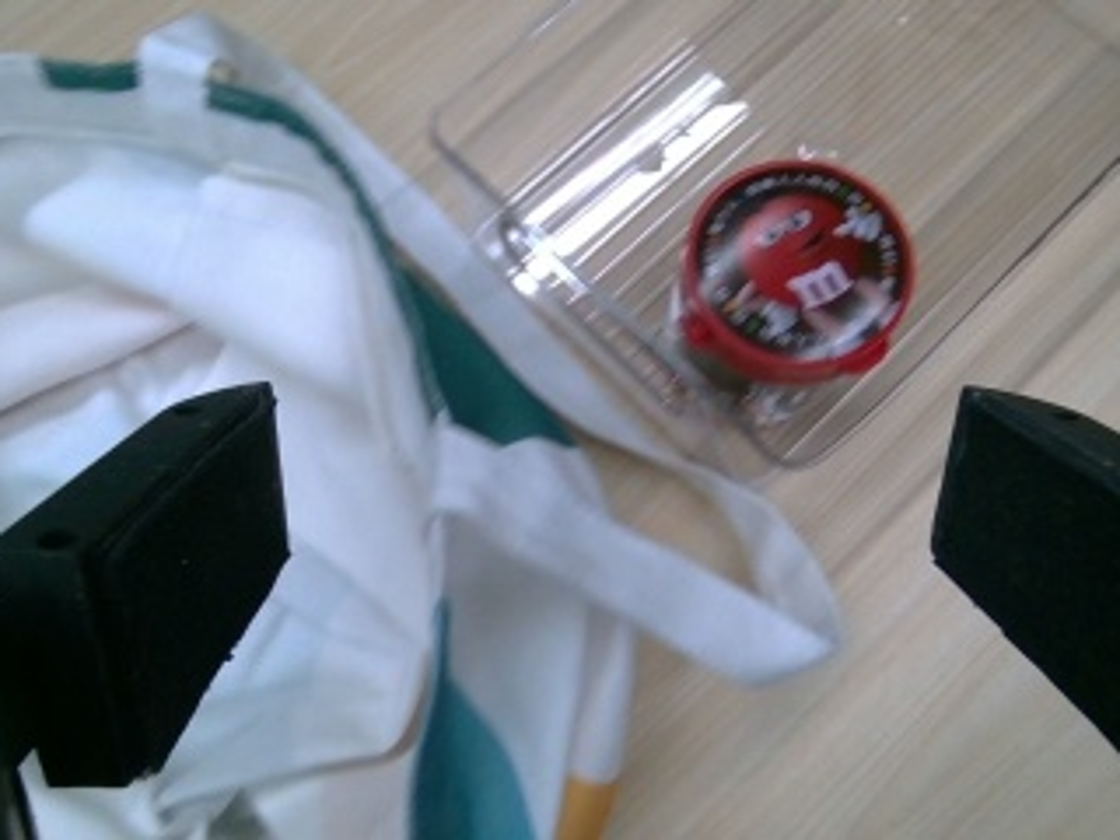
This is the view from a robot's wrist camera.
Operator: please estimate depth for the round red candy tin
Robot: It's about 210 millimetres away.
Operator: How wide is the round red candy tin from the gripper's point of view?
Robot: Best guess: 63 millimetres.
